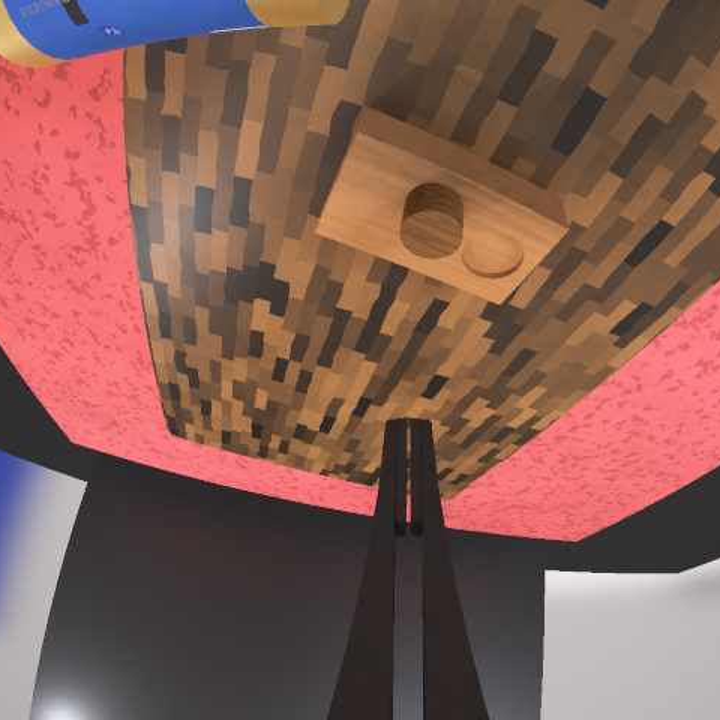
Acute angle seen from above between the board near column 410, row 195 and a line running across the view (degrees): 20
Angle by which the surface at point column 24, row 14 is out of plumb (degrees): 76
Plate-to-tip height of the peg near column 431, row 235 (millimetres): 16
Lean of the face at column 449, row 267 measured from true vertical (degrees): 90
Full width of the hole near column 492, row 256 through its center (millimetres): 23
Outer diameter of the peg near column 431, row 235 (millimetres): 20
